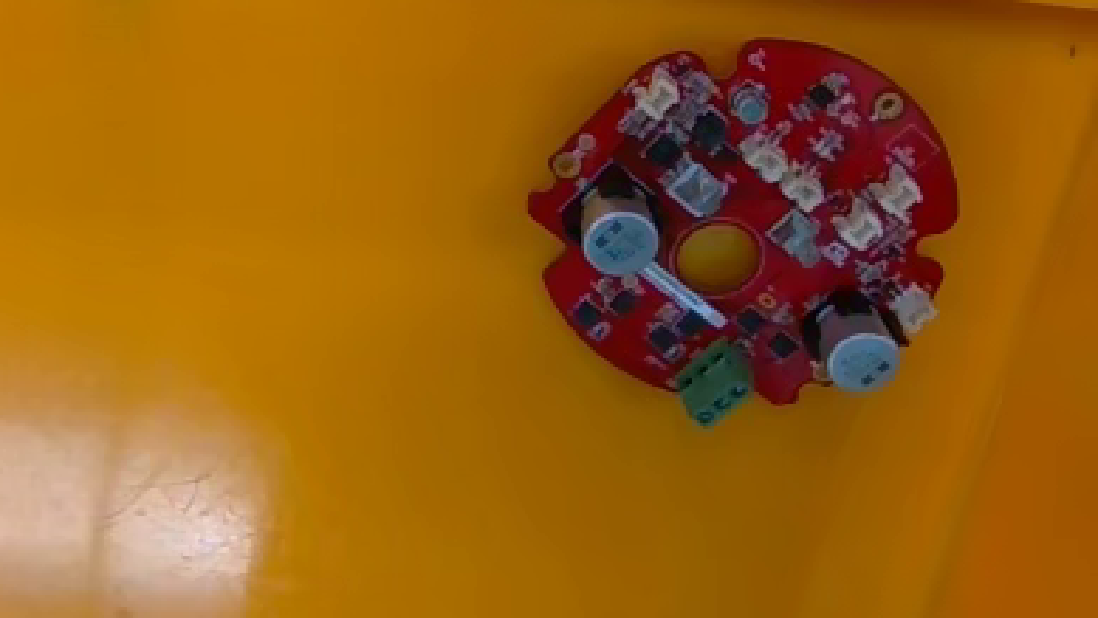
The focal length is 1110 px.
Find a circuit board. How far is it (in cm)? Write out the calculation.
Position in the image: (828, 182)
Edges: (544, 190), (919, 239)
Apparent size = sqrt((919 - 544)^2 + (239 - 190)^2) = 378 px
Actual size ≈ 8.5 cm
Depth = focal length * actual size / apparent size = 1110 * 8.5 / 378 = 25.0 cm
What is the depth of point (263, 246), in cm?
26.1
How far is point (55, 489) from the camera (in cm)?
28.2
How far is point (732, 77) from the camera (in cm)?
23.5
